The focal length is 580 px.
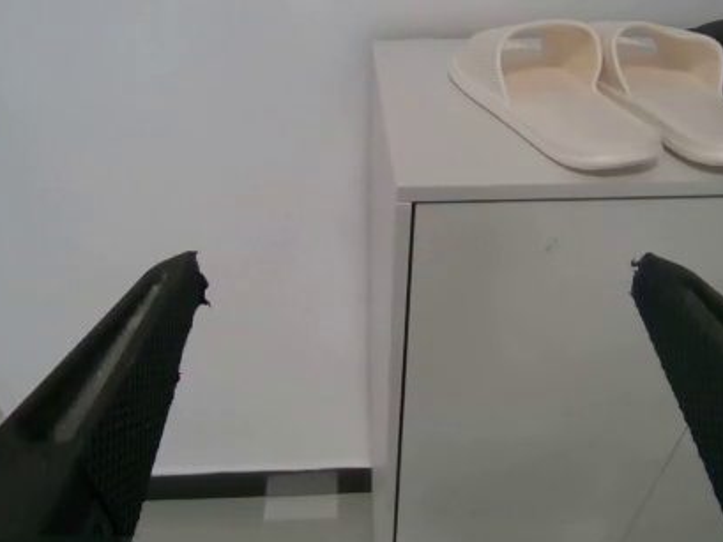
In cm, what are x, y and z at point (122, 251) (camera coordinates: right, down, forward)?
(-24.9, -2.0, 60.4)

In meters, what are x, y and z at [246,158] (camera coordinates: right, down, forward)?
(-0.110, -0.107, 0.554)

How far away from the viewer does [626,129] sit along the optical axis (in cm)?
31.0

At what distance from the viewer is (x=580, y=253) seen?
0.316 m

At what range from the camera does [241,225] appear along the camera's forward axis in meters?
0.594

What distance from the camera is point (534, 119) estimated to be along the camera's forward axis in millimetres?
322

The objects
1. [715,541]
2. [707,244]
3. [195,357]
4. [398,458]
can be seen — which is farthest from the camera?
[195,357]

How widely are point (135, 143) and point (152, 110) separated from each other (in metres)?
0.038

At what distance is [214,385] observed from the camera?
0.724 meters

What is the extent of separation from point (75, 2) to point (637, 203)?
0.449 meters

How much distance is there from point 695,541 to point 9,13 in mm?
786

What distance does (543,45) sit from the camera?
355mm

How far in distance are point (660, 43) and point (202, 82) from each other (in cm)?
36.1

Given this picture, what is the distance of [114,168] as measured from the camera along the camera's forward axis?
552mm

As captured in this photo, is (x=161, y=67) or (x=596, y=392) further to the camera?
(x=161, y=67)

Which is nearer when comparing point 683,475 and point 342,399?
point 683,475

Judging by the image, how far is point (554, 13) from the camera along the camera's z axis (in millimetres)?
499

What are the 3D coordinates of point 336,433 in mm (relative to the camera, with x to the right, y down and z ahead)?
(-36, 227, 794)

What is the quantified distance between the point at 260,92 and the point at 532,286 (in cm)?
31.7

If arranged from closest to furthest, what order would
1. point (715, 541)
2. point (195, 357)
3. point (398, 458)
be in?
1. point (398, 458)
2. point (715, 541)
3. point (195, 357)

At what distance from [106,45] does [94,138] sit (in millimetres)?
87

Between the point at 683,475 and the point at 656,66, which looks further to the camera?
the point at 683,475

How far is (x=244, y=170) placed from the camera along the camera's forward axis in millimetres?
561
